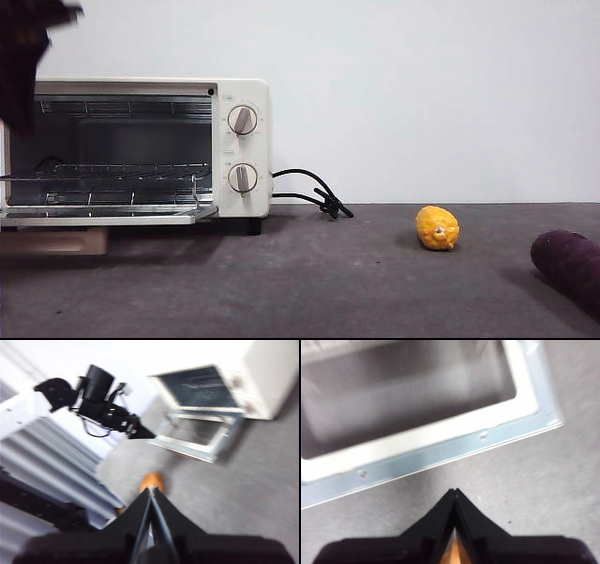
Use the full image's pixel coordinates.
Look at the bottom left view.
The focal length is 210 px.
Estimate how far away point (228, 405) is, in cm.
56.6
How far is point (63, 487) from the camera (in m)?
1.652
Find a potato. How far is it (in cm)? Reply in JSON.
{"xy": [153, 481], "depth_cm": 58.1}
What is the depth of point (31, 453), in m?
1.486
